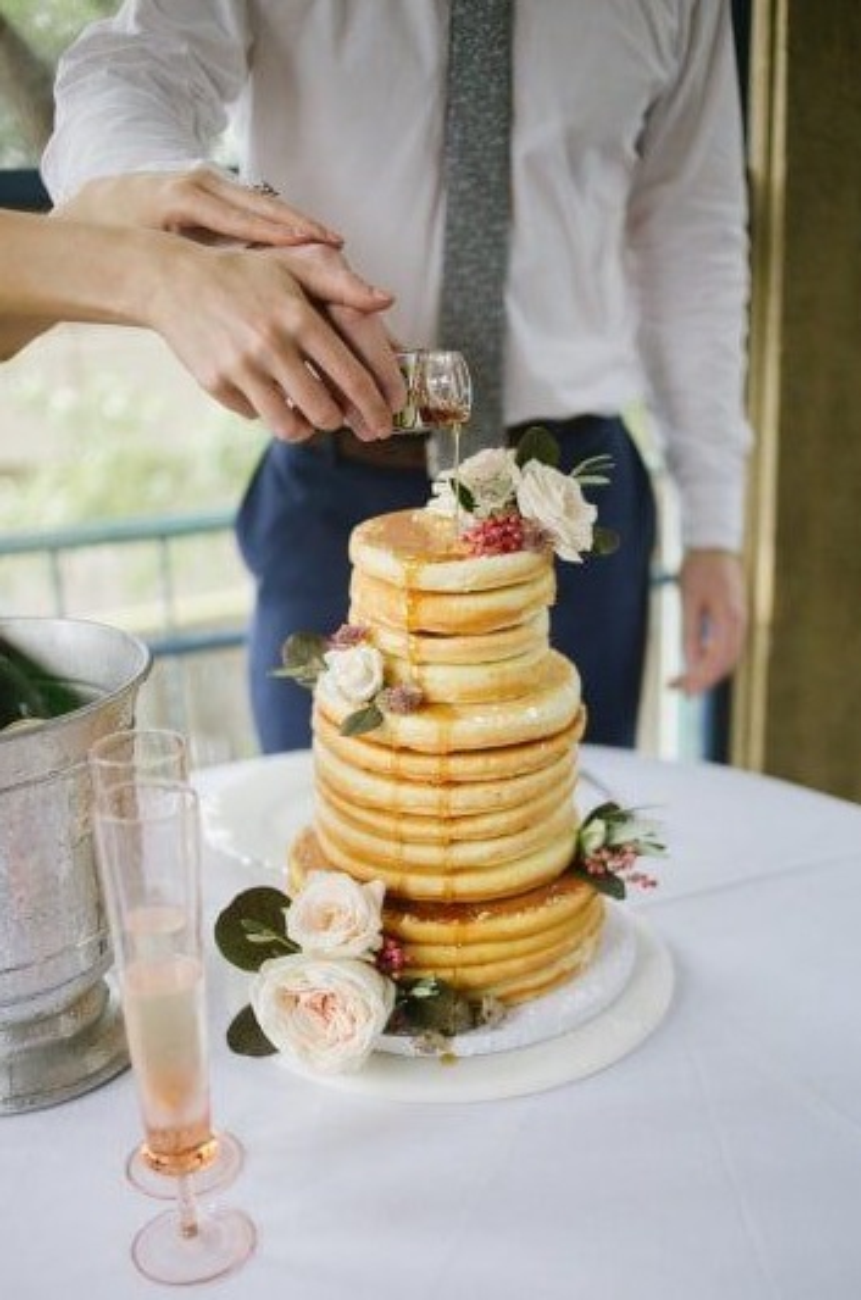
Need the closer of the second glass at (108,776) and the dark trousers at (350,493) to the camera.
second glass
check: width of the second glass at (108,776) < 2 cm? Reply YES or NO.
NO
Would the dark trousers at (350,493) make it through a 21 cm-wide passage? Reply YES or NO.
NO
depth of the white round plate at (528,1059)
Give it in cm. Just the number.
106
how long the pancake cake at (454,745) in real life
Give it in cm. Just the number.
28
